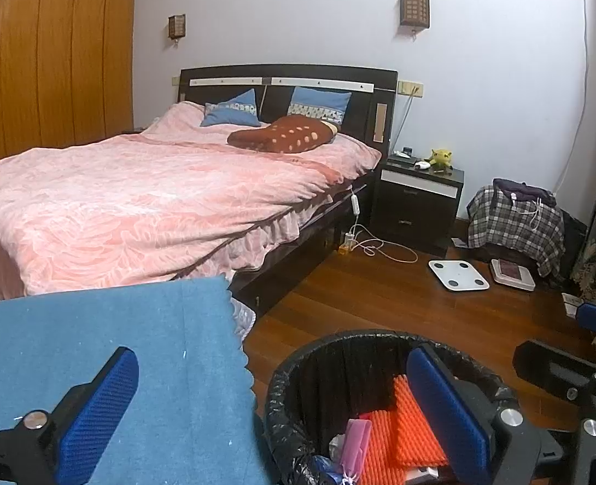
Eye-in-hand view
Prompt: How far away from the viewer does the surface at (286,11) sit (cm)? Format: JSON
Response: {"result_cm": 207.5}

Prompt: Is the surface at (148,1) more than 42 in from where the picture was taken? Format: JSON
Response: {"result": true}

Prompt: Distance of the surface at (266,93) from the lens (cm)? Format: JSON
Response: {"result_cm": 232.9}

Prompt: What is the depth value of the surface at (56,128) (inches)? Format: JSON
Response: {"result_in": 96.6}

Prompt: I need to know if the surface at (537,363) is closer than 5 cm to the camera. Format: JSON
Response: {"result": false}

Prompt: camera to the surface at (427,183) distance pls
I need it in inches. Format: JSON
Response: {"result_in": 68.4}

